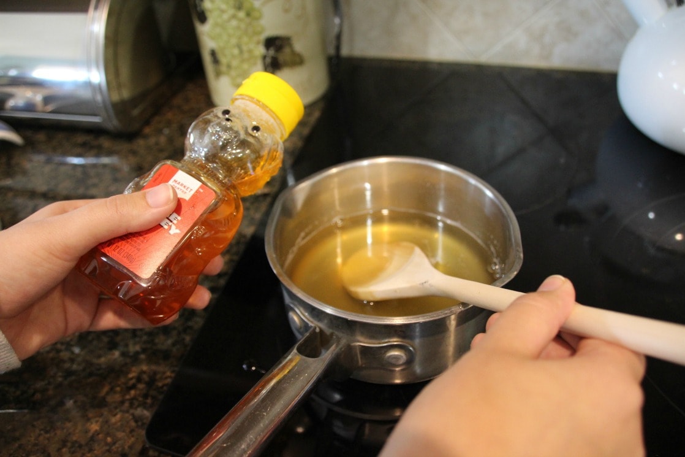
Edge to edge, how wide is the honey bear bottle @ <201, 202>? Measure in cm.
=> 5.9 cm.
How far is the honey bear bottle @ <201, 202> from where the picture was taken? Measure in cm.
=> 40.4 cm.
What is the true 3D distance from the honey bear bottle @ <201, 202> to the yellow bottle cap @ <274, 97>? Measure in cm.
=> 7.7 cm.
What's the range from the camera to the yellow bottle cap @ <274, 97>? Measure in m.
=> 0.429 m.
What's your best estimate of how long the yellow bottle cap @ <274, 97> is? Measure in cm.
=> 3.9 cm.
